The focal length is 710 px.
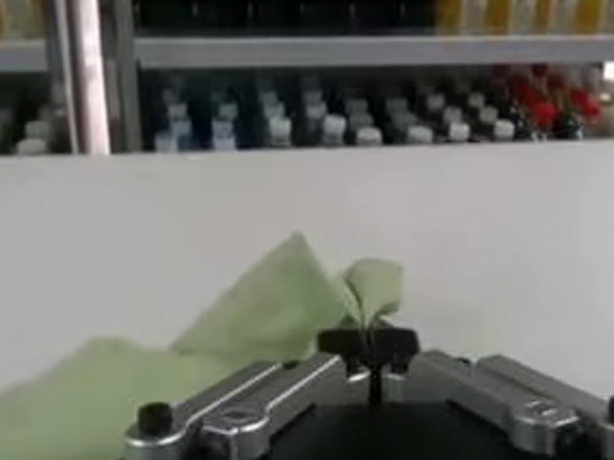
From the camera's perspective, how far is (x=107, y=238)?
1.236 ft

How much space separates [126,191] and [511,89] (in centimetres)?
93.5

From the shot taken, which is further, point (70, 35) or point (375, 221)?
point (70, 35)

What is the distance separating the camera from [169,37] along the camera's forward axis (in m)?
0.941

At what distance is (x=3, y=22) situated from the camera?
3.005ft

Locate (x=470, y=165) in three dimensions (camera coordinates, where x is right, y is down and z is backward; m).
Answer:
(0.111, -0.044, -0.474)

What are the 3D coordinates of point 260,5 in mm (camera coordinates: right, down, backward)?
(-64, -311, -965)

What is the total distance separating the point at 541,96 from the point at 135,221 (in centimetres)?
92.4

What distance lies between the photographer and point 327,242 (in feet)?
1.255

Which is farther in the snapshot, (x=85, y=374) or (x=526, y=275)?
(x=526, y=275)

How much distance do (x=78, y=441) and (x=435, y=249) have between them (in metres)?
0.205

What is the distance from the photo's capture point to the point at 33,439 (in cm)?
25.1

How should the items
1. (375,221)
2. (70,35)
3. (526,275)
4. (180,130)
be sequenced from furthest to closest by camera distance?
1. (180,130)
2. (70,35)
3. (375,221)
4. (526,275)

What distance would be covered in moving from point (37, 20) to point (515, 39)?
0.660 metres

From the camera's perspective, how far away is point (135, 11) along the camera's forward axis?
0.947 metres

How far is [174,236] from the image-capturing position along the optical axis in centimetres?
38.2

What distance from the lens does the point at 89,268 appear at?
352 mm

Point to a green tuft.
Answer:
[370,288]
